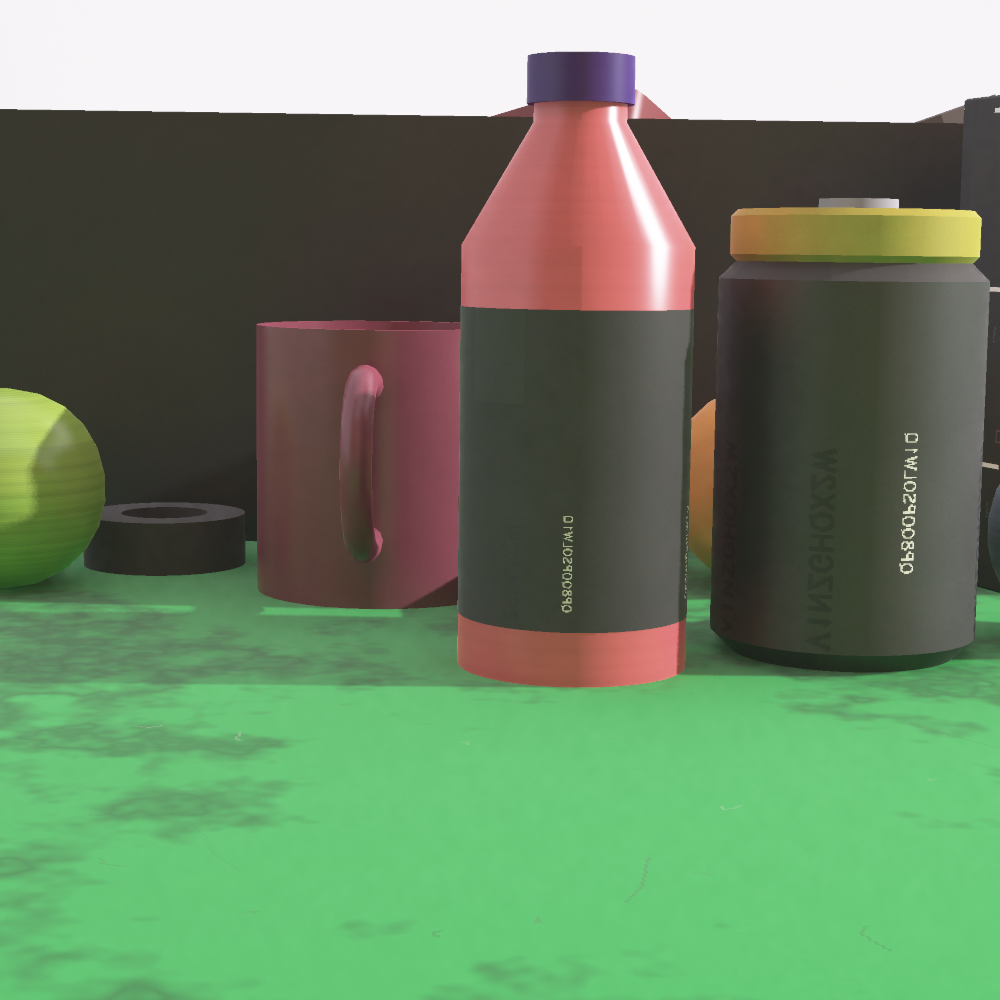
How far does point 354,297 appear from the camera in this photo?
0.79m

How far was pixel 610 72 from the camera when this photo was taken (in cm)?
53.4

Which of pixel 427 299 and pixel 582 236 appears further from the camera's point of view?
pixel 427 299

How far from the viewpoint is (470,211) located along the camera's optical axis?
0.78 meters

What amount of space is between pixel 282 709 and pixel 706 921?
183 mm

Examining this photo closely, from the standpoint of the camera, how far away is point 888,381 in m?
0.54

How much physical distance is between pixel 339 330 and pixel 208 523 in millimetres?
112

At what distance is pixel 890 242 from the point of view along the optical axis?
1.776 ft

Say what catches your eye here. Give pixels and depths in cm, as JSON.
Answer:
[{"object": "jar", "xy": [849, 437], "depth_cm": 54.5}, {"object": "mug", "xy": [406, 463], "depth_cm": 64.4}]

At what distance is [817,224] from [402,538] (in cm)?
18.1

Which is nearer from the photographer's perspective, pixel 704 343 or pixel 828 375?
pixel 828 375

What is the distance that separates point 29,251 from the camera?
778 millimetres

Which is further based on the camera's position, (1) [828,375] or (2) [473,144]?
(2) [473,144]

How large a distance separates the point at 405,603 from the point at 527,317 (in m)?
0.15

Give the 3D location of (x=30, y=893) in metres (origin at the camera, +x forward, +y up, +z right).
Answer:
(0.360, -0.072, -0.086)

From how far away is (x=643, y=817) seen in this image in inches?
16.25

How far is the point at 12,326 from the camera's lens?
0.78m

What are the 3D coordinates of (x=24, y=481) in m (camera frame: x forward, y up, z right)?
(0.647, 0.006, -0.156)
